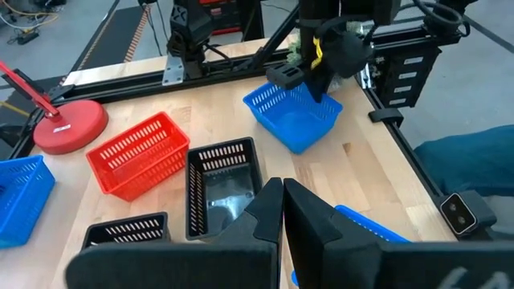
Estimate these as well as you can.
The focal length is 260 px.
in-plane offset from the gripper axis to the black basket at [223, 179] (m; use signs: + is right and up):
(-0.07, -0.15)
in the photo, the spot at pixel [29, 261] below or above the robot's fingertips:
below
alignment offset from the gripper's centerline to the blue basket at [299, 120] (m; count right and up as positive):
(0.07, -0.07)
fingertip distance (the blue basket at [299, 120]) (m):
0.41
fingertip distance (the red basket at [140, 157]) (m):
0.45
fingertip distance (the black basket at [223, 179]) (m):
0.34
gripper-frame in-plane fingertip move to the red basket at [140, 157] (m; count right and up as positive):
(-0.24, -0.13)
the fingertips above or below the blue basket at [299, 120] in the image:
below
